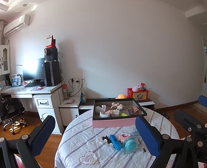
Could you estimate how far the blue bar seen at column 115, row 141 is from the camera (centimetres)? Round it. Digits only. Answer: 32
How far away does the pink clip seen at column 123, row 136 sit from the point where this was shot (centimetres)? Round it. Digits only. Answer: 36
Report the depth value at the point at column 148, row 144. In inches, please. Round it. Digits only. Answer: 3
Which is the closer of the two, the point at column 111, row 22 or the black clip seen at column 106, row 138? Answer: black clip seen at column 106, row 138
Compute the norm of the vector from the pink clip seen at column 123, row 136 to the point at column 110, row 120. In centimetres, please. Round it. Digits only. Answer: 11
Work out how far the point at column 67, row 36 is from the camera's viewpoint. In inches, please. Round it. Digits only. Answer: 58
